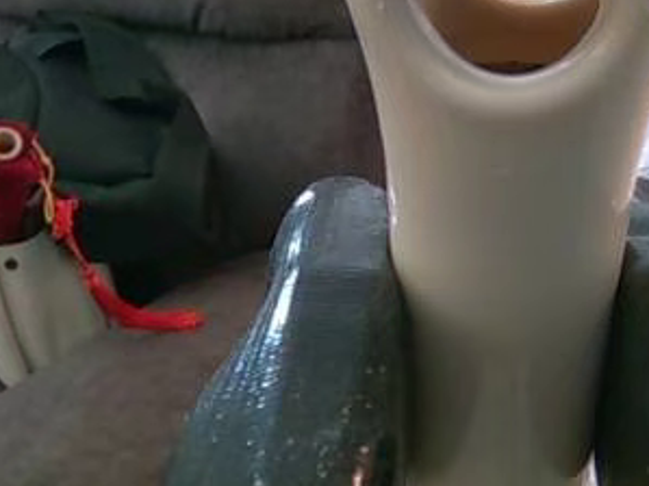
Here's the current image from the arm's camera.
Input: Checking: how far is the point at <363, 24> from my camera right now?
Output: About 6.4 centimeters from the camera.
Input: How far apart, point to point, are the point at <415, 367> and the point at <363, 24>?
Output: Roughly 3.1 centimeters.
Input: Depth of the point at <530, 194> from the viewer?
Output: 6.5 centimeters, roughly.
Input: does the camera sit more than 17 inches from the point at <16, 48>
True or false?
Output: True
